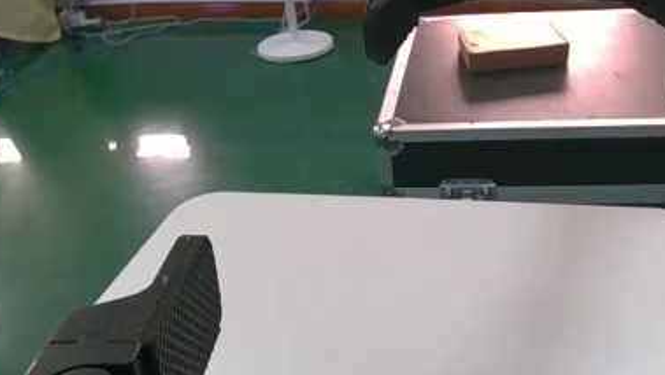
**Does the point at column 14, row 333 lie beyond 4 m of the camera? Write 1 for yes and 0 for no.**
0

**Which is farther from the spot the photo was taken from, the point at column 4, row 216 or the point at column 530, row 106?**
The point at column 4, row 216

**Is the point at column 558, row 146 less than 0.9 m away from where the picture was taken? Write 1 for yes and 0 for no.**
0

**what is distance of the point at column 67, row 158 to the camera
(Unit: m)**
2.84 m

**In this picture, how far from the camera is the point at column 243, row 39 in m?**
3.71 m

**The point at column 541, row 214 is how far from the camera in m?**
0.81 m

